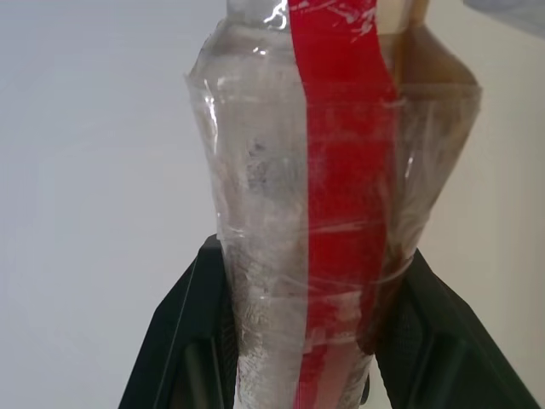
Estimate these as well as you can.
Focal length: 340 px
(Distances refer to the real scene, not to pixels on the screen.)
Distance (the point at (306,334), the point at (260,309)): 1.0 centimeters
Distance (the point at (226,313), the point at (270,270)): 1.3 centimeters
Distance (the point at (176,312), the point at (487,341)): 6.0 centimeters
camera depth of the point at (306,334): 6.7 centimeters
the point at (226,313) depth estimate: 6.7 centimeters
